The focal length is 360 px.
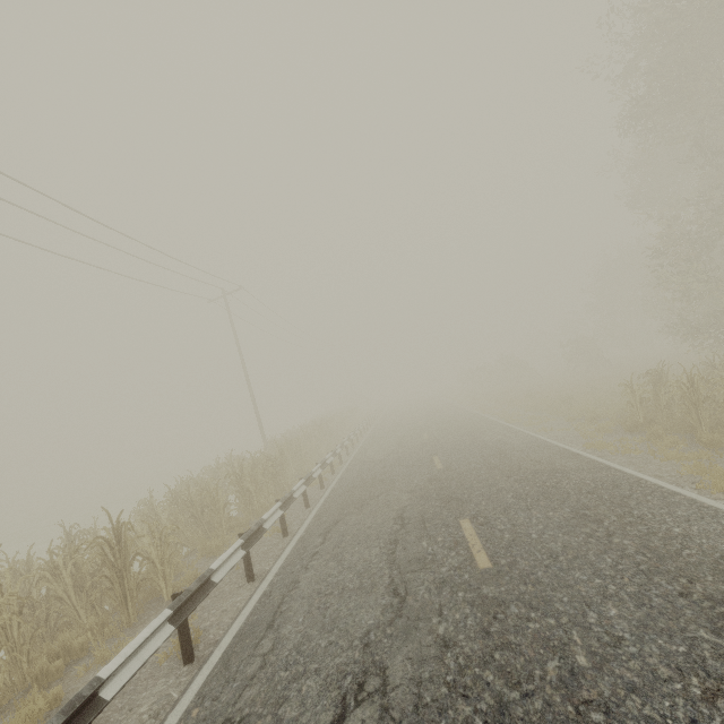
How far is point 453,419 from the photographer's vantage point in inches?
848

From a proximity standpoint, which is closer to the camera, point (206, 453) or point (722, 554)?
point (722, 554)

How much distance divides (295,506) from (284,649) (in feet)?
23.9

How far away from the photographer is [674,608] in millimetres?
3523

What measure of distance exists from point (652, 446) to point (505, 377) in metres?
32.3

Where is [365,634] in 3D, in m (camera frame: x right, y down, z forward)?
(0.05, 3.16, 4.20)

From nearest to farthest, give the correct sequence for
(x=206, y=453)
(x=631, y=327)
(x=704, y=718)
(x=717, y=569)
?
(x=704, y=718), (x=717, y=569), (x=631, y=327), (x=206, y=453)

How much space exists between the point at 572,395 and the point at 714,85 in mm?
13593

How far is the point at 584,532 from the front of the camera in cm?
531

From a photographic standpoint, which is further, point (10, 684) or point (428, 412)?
point (428, 412)

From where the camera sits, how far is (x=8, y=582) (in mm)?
5684

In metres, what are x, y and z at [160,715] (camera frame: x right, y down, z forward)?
(-2.24, 3.93, 4.02)

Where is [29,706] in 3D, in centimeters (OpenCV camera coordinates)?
(-372, 385, 405)

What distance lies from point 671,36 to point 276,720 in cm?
2673

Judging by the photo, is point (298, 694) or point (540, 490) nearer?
point (298, 694)

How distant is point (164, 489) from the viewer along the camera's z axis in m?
26.2

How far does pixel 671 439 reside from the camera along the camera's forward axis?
882cm

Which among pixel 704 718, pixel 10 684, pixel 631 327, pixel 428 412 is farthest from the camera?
pixel 631 327

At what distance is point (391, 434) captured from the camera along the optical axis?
20.8 meters

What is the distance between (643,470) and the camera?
7711 mm
